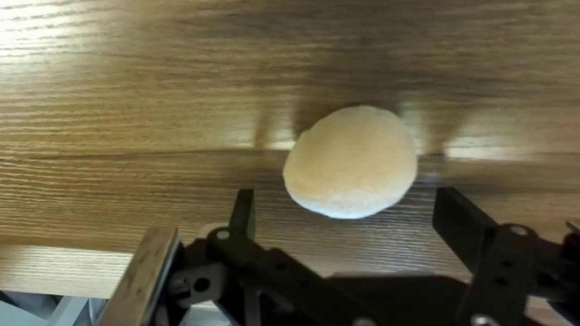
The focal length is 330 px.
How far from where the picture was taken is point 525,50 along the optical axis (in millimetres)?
111

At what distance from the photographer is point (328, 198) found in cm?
12.4

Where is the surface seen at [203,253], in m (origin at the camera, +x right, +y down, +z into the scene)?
(-0.029, 0.031, 0.114)

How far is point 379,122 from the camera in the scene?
0.122 m

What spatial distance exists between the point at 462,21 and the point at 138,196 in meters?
0.173

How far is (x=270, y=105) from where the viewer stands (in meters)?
0.137

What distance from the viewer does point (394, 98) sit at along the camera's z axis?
12.9cm

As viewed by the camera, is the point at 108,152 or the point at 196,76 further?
the point at 108,152

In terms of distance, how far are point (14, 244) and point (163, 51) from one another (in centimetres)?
20.5

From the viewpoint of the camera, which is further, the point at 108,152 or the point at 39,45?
the point at 108,152

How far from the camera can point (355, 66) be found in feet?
0.400

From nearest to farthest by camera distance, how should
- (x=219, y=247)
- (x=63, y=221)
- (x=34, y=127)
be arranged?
(x=219, y=247)
(x=34, y=127)
(x=63, y=221)

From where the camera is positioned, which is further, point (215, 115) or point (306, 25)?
point (215, 115)

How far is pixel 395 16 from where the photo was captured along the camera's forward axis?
11.0 centimetres

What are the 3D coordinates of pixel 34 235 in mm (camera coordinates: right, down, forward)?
(-172, 48, 224)

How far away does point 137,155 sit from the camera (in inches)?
6.52

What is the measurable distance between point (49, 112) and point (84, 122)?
0.017m

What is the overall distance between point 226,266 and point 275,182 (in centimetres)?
6.4

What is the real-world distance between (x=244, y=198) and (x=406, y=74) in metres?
0.082

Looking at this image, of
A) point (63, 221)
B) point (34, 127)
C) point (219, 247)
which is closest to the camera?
point (219, 247)

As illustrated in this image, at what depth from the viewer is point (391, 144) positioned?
12.0cm

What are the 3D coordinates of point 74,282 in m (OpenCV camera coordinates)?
(-0.166, 0.092, 0.257)
